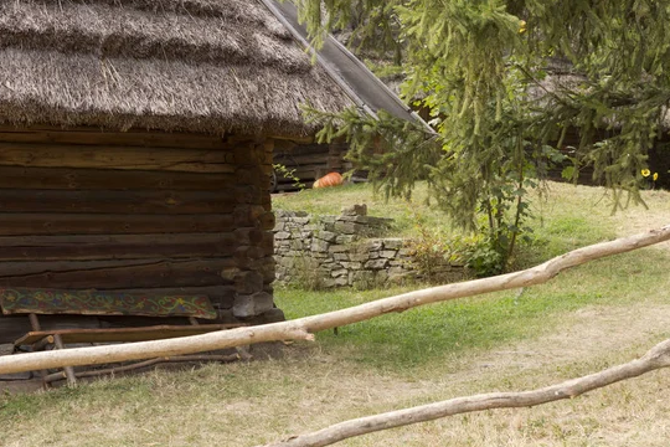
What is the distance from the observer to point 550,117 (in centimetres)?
777

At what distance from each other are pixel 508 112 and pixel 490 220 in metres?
5.17

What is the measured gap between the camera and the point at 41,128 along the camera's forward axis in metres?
7.82

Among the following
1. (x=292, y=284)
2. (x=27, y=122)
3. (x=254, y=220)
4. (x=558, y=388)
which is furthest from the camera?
(x=292, y=284)

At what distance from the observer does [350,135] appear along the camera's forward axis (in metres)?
7.93

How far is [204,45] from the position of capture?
8.10 meters

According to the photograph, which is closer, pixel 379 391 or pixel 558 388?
pixel 558 388

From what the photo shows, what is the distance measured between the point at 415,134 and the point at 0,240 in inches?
147

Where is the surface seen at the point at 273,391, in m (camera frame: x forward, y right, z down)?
(7.25, -0.49, 1.34)

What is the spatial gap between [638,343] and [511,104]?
2687 millimetres

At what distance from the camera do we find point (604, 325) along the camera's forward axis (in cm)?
957

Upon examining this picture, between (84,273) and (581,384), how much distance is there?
5.25m

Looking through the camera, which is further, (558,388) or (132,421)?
(132,421)

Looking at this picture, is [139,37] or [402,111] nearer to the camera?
[139,37]

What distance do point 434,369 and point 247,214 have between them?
7.67ft

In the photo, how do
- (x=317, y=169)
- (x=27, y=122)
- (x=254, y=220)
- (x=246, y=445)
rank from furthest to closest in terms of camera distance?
(x=317, y=169) → (x=254, y=220) → (x=27, y=122) → (x=246, y=445)

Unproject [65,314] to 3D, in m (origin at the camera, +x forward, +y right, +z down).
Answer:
(7.90, -2.35, 0.79)

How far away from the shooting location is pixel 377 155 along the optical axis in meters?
8.13

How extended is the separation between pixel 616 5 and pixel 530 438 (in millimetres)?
3520

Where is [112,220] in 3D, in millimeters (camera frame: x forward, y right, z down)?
(8352, -2050, -29)

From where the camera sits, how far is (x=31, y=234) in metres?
7.97

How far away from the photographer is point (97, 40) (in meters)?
7.69

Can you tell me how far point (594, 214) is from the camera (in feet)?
49.1
